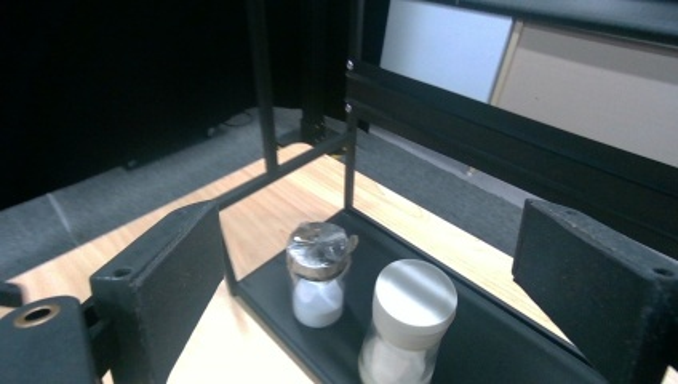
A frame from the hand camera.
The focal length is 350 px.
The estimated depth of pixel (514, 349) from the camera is 36 centimeters.
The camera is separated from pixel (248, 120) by 202 centimeters.
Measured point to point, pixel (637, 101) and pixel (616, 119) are 8 centimeters apart.
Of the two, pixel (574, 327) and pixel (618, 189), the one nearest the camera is pixel (574, 327).
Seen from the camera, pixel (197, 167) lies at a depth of 167 centimeters.
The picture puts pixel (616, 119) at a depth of 116 centimeters.
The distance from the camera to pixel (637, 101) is 110 centimeters.
